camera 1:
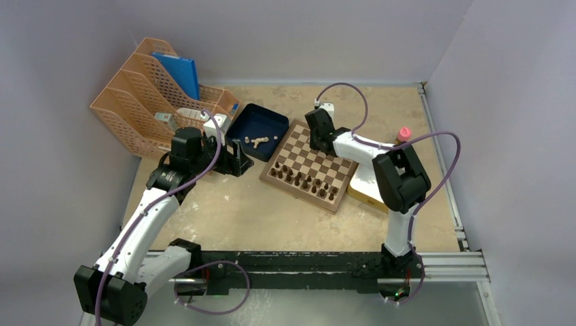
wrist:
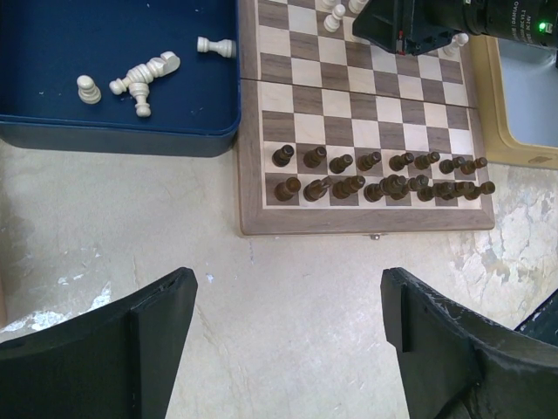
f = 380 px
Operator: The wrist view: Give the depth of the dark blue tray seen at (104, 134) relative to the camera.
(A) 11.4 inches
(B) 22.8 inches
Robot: A
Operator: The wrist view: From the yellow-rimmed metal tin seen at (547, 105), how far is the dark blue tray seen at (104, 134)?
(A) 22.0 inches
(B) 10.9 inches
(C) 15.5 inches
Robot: A
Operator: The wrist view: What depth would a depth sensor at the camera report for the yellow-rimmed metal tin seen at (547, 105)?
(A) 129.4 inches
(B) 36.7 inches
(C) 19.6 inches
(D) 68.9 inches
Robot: C
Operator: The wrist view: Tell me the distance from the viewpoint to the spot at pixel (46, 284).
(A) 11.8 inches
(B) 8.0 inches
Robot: A
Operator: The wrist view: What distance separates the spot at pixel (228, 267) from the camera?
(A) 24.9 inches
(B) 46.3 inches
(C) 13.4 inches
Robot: C
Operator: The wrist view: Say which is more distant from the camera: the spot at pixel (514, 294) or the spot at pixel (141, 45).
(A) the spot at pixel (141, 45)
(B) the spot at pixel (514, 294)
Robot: B
